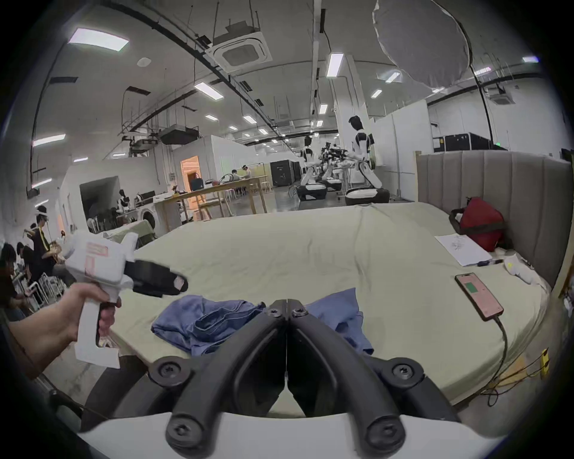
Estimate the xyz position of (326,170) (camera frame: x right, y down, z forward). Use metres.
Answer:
(1.186, -1.808, 4.850)

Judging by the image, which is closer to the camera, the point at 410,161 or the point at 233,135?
the point at 410,161

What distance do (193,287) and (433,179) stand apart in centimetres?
129.1

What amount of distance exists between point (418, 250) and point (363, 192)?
7.004 ft

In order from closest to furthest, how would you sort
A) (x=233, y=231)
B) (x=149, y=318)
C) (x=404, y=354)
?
(x=404, y=354)
(x=149, y=318)
(x=233, y=231)

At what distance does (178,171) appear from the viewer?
6.732 meters

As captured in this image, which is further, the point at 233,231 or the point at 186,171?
the point at 186,171

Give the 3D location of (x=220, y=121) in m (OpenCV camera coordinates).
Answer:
(-3.486, -5.714, 7.301)

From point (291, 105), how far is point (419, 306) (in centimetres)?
983.1

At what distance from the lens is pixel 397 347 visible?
193 millimetres

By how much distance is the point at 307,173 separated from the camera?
3809 millimetres

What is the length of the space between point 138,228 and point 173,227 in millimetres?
992

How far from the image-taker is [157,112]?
3.365m

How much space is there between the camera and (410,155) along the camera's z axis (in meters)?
2.239

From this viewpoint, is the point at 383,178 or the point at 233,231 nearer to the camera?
the point at 233,231

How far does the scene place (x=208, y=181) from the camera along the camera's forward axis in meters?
2.303

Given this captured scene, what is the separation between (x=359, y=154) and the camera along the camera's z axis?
215.3cm

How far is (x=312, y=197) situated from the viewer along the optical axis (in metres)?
3.874

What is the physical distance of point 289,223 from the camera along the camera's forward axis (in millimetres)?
944

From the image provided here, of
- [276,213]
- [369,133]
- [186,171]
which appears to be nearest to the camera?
[276,213]

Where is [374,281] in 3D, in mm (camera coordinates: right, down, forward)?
(210, 125, 362)

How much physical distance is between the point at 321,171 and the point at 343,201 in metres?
1.969

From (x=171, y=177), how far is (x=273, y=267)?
840.9 centimetres
